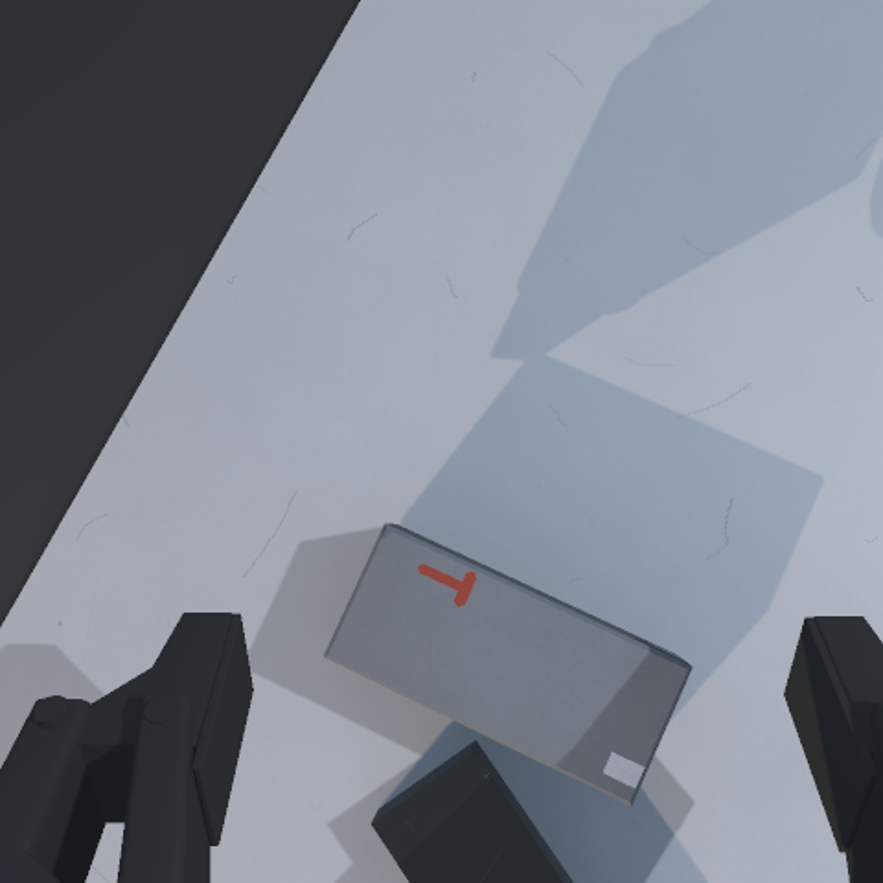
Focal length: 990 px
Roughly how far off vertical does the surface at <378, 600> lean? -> ~90°.
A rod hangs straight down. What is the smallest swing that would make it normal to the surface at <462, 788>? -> ~0°.
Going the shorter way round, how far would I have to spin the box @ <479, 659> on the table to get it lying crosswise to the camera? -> ~25°.
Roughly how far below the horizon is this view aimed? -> ~83°.
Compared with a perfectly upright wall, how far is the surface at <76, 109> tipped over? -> ~90°.
